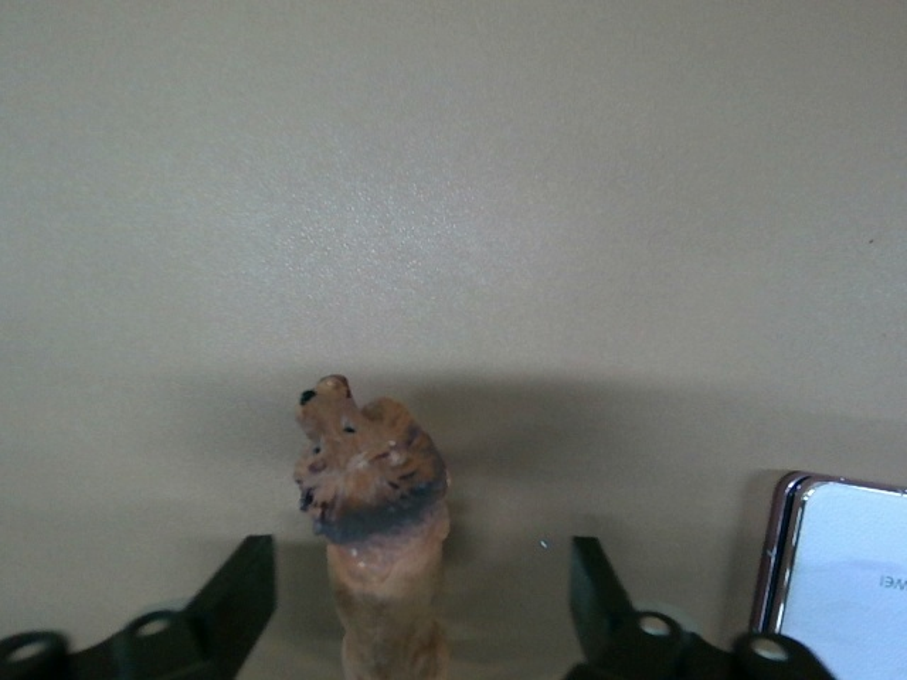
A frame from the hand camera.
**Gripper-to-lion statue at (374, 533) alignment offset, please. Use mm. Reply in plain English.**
Slide 8mm left and 25mm up.

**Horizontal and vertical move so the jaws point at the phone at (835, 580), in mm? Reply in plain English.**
The offset is 137mm right and 18mm down.

